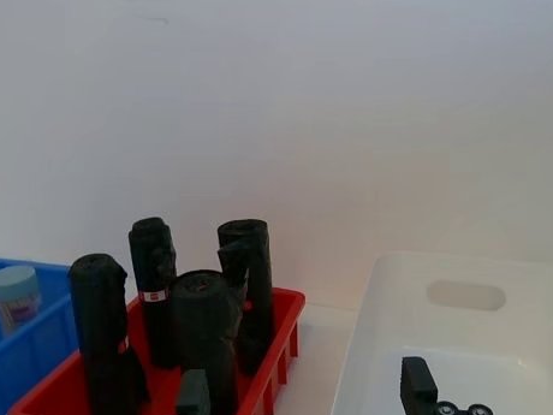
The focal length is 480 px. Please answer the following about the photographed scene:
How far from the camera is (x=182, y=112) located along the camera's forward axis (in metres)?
0.592

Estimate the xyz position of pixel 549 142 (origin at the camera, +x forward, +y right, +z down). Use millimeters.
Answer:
(468, 275, -65)

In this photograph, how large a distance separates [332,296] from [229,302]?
30.8 centimetres

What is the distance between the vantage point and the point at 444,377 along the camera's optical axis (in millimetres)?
471

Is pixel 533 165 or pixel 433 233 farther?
pixel 433 233

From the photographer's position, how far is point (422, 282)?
49.7cm

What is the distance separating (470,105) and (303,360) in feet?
1.060

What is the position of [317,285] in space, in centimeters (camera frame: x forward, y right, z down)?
(62.2, 5.5, 10.4)

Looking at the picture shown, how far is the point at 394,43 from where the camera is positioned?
48.3 cm

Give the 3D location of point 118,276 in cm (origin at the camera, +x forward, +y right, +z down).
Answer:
(37.9, -12.6, 5.5)

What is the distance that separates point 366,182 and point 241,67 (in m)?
0.193

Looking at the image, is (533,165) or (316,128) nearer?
(533,165)

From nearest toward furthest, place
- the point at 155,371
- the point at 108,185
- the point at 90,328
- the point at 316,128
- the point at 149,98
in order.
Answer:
the point at 90,328 < the point at 155,371 < the point at 316,128 < the point at 149,98 < the point at 108,185

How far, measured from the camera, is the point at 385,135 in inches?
20.48

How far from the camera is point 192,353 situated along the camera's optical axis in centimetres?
33.8

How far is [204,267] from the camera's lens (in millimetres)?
672

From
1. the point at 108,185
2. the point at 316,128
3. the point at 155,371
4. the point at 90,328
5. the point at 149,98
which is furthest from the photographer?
the point at 108,185

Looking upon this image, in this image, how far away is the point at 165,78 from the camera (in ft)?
1.911

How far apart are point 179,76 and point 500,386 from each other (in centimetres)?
49.0

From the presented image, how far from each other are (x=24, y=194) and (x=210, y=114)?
34.5 cm

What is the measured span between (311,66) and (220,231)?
0.212 m

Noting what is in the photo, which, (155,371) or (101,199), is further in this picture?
(101,199)

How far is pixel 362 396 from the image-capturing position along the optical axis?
43.7 cm
